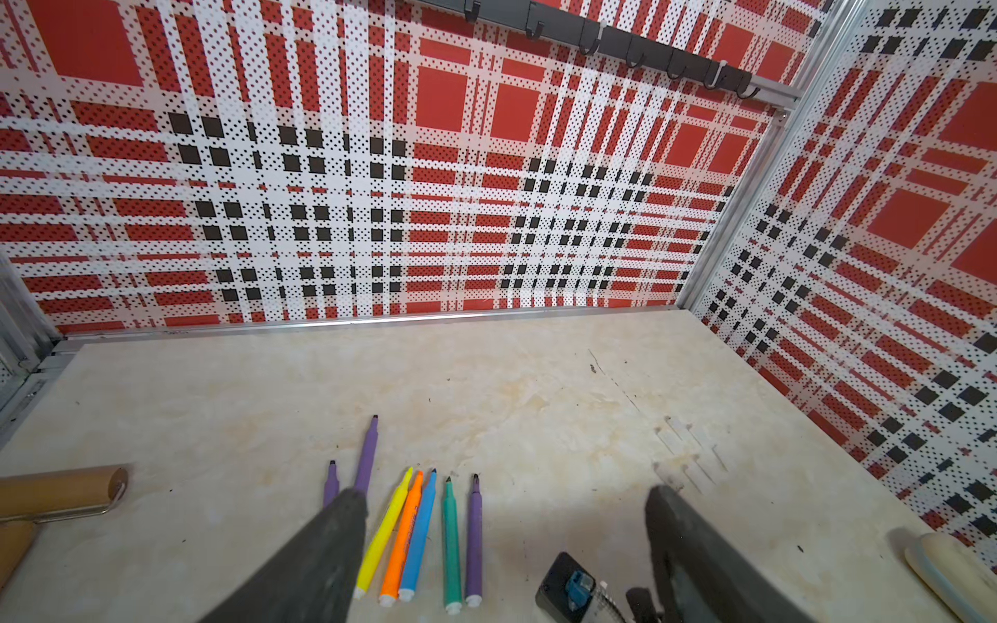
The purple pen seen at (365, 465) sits 40.4 centimetres from the camera.
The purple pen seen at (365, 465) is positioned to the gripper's left.
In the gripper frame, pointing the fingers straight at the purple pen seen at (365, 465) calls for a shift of 16.0 centimetres to the left and 24.7 centimetres down.
